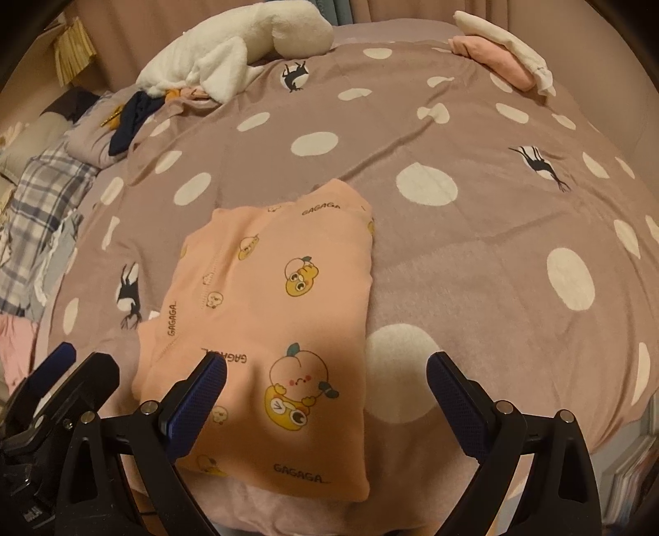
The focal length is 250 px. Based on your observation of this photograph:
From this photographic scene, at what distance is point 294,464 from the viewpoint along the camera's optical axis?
0.356ft

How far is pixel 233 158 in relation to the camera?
0.314 m

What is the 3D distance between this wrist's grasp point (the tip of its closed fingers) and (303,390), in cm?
2.5

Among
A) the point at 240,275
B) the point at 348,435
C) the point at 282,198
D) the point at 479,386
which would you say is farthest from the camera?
the point at 282,198

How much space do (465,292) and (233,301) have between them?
0.163m

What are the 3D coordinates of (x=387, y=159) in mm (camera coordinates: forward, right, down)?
(249, 64, -134)

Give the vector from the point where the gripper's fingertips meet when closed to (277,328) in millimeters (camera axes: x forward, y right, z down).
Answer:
(7, -29, -11)

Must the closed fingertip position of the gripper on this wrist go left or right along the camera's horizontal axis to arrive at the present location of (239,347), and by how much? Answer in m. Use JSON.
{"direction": "left", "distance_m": 0.057}

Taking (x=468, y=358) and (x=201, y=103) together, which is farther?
(x=201, y=103)

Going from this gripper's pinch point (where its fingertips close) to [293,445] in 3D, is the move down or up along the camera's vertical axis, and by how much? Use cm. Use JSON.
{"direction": "down", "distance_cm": 4.8}

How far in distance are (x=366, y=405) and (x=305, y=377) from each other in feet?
0.162

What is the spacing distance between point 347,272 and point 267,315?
53 millimetres

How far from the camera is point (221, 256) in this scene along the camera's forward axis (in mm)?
183

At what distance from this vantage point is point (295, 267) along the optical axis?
14.4 centimetres

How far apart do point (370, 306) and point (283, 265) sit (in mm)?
65

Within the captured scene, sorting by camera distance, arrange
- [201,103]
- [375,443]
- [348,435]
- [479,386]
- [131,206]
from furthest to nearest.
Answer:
[201,103]
[131,206]
[375,443]
[348,435]
[479,386]

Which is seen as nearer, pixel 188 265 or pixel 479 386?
pixel 479 386

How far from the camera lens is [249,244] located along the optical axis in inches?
7.31

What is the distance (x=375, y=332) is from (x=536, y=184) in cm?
25.6

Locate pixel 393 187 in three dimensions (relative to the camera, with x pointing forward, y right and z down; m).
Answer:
(0.226, 0.062, -0.091)

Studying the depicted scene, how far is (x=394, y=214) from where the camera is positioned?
0.685 feet

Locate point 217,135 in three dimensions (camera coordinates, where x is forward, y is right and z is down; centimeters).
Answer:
(37.4, -20.3, -26.8)

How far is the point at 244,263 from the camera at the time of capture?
173 mm

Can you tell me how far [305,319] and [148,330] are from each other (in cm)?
15.2

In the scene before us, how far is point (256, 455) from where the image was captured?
0.374ft

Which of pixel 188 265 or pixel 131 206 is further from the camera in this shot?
pixel 131 206

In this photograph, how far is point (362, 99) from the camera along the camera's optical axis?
0.343 metres
